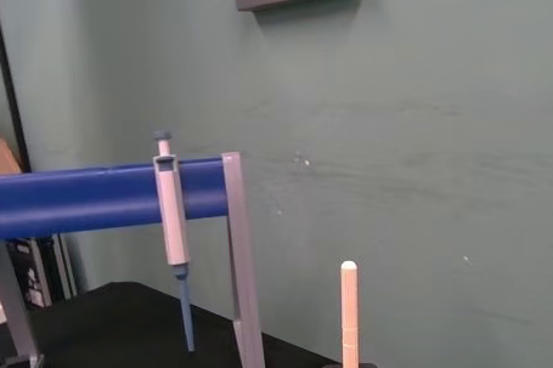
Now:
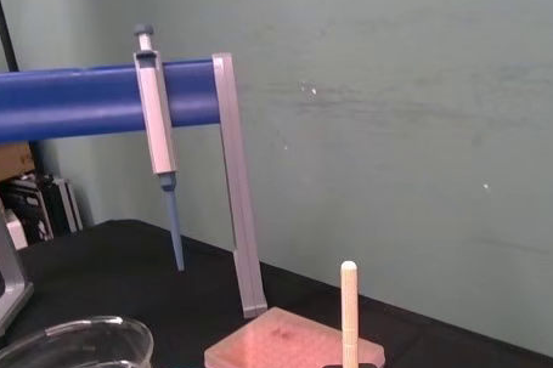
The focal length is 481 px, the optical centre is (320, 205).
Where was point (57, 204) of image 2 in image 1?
[53, 259]
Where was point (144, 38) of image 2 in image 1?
[163, 143]
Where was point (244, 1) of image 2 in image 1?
[243, 78]
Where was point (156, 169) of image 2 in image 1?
[171, 260]
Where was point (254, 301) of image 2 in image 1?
out of view
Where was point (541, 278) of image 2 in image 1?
[518, 345]
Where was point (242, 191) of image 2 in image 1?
[247, 276]
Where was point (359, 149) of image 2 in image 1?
[349, 219]
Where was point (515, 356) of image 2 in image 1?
out of view
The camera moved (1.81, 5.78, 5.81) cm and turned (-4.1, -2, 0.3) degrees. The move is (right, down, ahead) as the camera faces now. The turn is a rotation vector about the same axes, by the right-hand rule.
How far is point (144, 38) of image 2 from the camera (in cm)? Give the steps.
Same point in image 1: (163, 143)
Lens distortion: small
Without the rotation = (163, 143) rotated by (4.1, 2, -0.3) degrees = (179, 109)
Disparity in y = 109 − 38 = 71 px
Pixels from centre = 109 − 205 = -96 px
Depth = (focal length × move down − pixels from centre × move ahead) / disparity = (481 × 5.78 − (-96) × 5.81) / 71 = (2780.18 − (-557.76)) / 71 = 3337.94 / 71 = 47.0 cm
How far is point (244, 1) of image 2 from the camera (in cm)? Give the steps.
Same point in image 1: (243, 78)
Lens distortion: small
Without the rotation = (243, 78) rotated by (4.1, 2, -0.3) degrees = (258, 42)
Disparity in y = 42 − 1 = 41 px
Pixels from centre = 42 − 205 = -163 px
Depth = (focal length × move down − pixels from centre × move ahead) / disparity = (481 × 5.78 − (-163) × 5.81) / 41 = (2780.18 − (-947.03)) / 41 = 3727.21 / 41 = 90.9 cm
